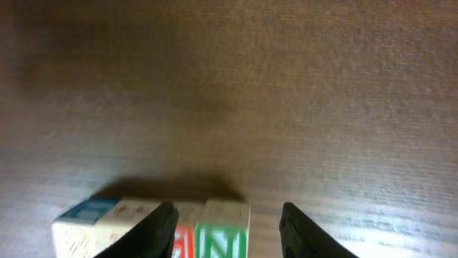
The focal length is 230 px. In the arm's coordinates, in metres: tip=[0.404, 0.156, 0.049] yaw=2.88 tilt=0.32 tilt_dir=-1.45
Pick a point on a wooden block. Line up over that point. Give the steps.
Wooden block: at (223, 223)
Going straight down, the gripper lands at: (238, 169)
Error right in the image ≈ -0.006 m
Error up in the image ≈ -0.025 m
Image right, in the arm's axes = (cos(yaw), sin(yaw)) = (cos(2.88), sin(2.88)) = (-0.966, 0.259)
Image up, in the arm's axes = (-sin(yaw), cos(yaw)) = (-0.259, -0.966)
Move = error right × image right + error up × image up = -0.006 × (-0.966, 0.259) + (-0.025) × (-0.259, -0.966) = (0.012, 0.023) m
Target = tip + move = (0.404, 0.156) + (0.012, 0.023) = (0.416, 0.179) m
Distance to move = √(0.012² + 0.023²) = 0.026 m
Lined up already (within 0.02 m)? 0.026 ≥ 0.02, so no
